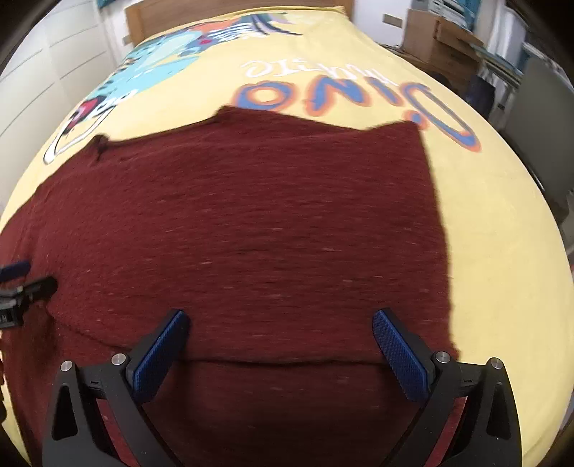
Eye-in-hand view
In this picture, how far from the camera is point <247, 90>?
A: 10.8 cm
B: 23.5 cm
=> B
Checking: how far is the printed lettering at pixel <354, 91> from my camera right now?
A: 22.9 cm
B: 45.4 cm
=> A
the depth at point <358, 199>?
A: 12.3 cm
B: 6.0 cm
=> A
What distance is there between point <403, 216> and the printed lettering at pixel <354, 91>?
A: 21.8 cm
B: 57.4 cm
C: 35.4 cm
=> A
How far into the scene is point <201, 371>, counting from the camera?
A: 6.1 cm
B: 9.5 cm
C: 4.0 cm
=> B
Depth of point <403, 216> from the viewer?
A: 6.0 cm
B: 3.1 cm
C: 22.2 cm
D: 11.6 cm
=> D
i need the depth for point <377, 261>
A: 35.2 cm
B: 19.4 cm
C: 5.9 cm
D: 10.7 cm
=> D
